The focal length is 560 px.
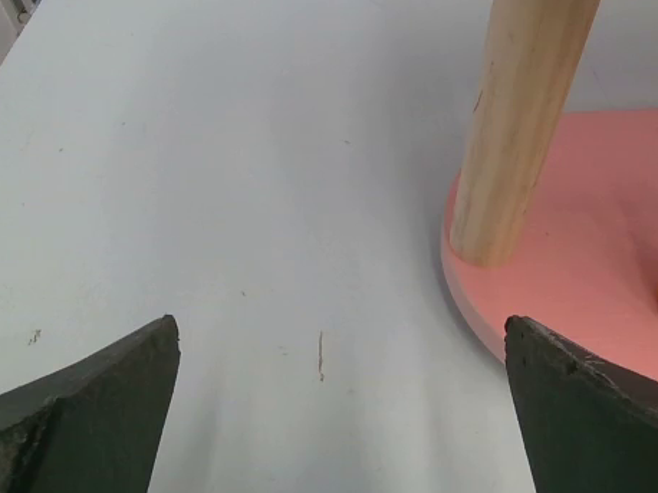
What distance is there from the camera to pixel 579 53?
174mm

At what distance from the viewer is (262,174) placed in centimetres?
33.2

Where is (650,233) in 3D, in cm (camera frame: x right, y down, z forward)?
(14.9, -0.6, 25.5)

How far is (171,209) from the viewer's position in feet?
1.05

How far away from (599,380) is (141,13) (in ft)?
1.50

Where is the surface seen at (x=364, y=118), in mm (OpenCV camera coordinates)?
(22, -81, 359)

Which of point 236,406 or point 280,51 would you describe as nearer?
point 236,406

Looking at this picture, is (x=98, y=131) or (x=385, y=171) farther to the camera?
(x=98, y=131)

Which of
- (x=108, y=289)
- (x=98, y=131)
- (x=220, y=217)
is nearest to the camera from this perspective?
(x=108, y=289)

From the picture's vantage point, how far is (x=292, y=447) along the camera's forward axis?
0.761ft

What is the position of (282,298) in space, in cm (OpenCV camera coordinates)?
(-2.3, 2.6, 27.9)

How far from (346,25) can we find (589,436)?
1.268 feet

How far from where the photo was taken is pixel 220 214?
31.5 centimetres

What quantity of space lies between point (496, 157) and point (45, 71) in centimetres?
34.8

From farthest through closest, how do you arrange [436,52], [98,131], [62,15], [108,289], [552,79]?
[62,15] > [436,52] > [98,131] > [108,289] > [552,79]

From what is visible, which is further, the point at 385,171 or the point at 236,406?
the point at 385,171

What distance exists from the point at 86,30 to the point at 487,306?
0.38 metres

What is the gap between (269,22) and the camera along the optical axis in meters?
0.43

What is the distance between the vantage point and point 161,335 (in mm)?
139

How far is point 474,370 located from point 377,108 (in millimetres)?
188

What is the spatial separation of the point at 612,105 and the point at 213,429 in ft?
1.01

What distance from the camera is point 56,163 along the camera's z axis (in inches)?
13.75

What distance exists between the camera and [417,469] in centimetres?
22.4
